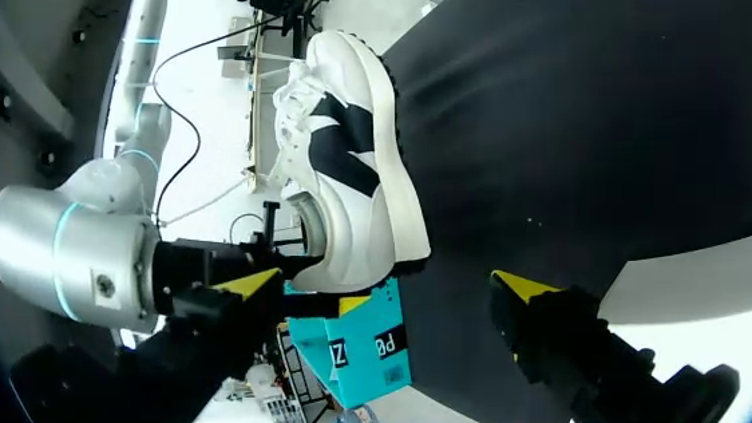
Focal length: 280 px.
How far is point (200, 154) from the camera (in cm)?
275.5
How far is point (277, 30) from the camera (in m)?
3.238
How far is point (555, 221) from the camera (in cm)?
26.2
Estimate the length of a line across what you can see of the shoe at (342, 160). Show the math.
Real span ≈ 12.6 cm
Edges: (269, 177), (398, 148)
Span in the image = √((398 - 269)² + (177 - 148)²) = 132 px
